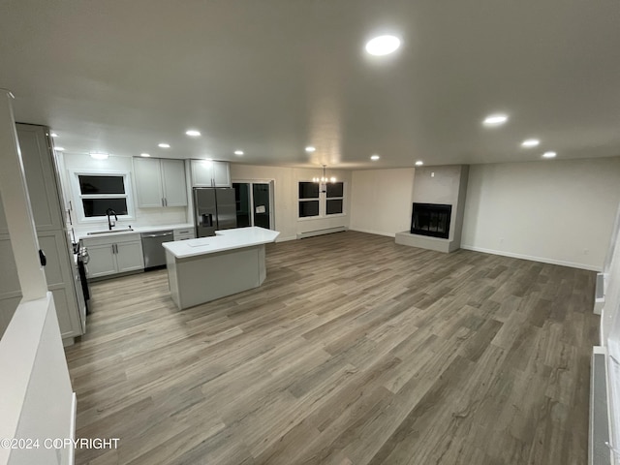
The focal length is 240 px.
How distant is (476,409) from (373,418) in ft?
2.84

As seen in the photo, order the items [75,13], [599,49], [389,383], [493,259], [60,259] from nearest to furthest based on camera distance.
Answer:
[75,13], [599,49], [389,383], [60,259], [493,259]

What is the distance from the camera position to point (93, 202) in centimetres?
480

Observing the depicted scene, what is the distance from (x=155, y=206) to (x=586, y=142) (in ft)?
24.2

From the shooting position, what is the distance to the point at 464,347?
2734 mm

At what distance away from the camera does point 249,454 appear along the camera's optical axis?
5.34 feet

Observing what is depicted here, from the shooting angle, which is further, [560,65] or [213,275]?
[213,275]

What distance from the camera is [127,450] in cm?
165

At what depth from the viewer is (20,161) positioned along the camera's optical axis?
1779 mm

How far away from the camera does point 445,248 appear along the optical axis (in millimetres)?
6402

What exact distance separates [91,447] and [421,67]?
3.17 meters

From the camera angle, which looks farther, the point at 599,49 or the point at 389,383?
the point at 389,383

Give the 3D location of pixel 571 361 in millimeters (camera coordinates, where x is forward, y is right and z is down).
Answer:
(2525, 2701, 1338)

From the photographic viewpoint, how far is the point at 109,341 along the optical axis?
279 centimetres

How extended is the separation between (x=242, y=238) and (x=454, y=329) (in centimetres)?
335

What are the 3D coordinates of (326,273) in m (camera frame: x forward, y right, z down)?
(4.96, 0.34, 0.84)

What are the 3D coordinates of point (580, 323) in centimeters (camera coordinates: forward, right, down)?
(323, 359, 120)

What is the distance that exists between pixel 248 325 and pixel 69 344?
1.96 meters

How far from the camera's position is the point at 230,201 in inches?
235

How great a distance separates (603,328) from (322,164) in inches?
222

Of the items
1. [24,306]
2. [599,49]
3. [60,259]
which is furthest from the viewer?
[60,259]

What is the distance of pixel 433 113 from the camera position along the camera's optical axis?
6.85 feet

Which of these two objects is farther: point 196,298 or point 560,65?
point 196,298
